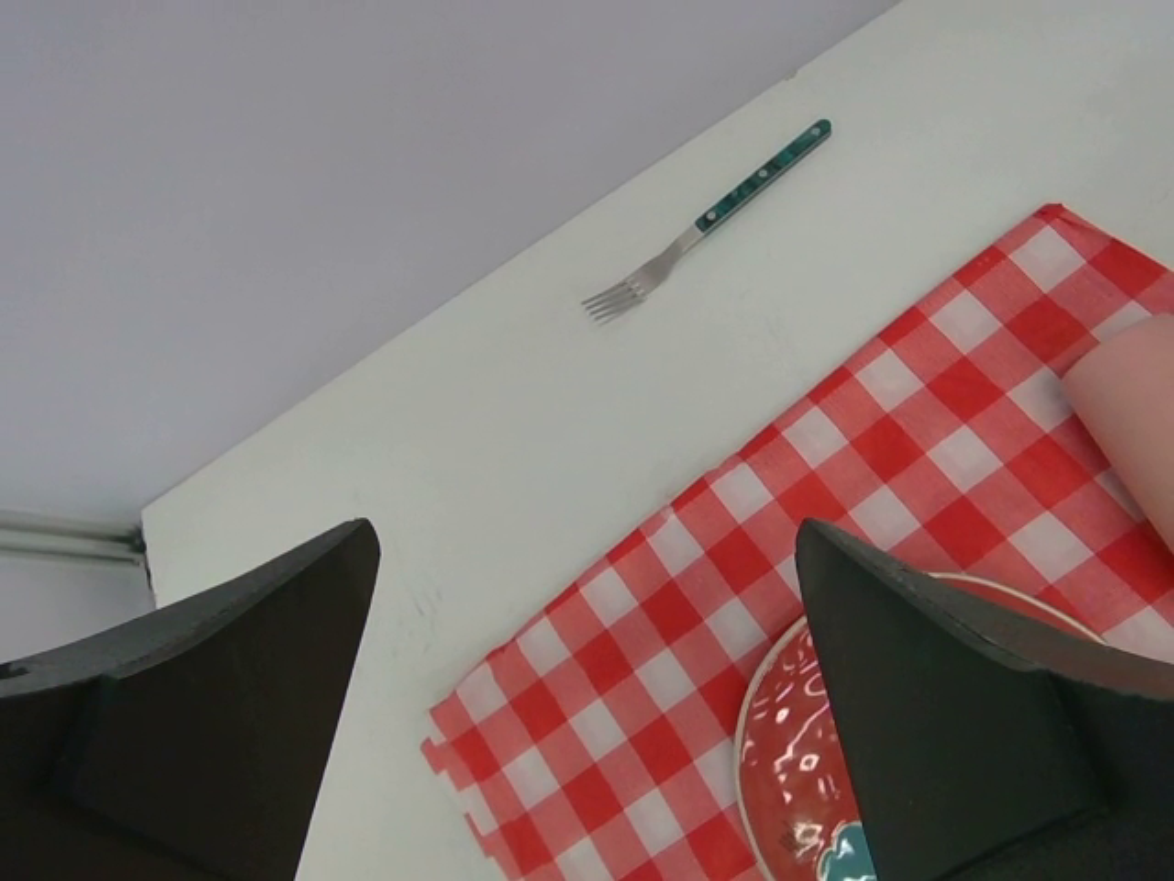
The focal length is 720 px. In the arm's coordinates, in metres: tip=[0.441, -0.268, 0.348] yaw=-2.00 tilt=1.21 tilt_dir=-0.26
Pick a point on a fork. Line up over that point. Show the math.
Fork: pixel (626, 294)
Going straight down, the gripper lands at: (800, 619)
Error right in the picture ≈ -0.107 m
Error up in the picture ≈ 0.239 m
Picture right, in the arm's axes = (cos(yaw), sin(yaw)) = (cos(-2.00), sin(-2.00)) = (-0.416, -0.909)
Picture up, in the arm's axes = (-sin(yaw), cos(yaw)) = (0.909, -0.416)
Move = error right * picture right + error up * picture up = -0.107 * (-0.416, -0.909) + 0.239 * (0.909, -0.416) = (0.262, -0.002) m
Target = tip + move = (0.441, -0.268) + (0.262, -0.002) = (0.703, -0.270) m
Distance to move = sqrt(0.262^2 + (-0.002)^2) = 0.262 m
Lined up before moving (within 0.02 m)? 0.262 >= 0.02, so no
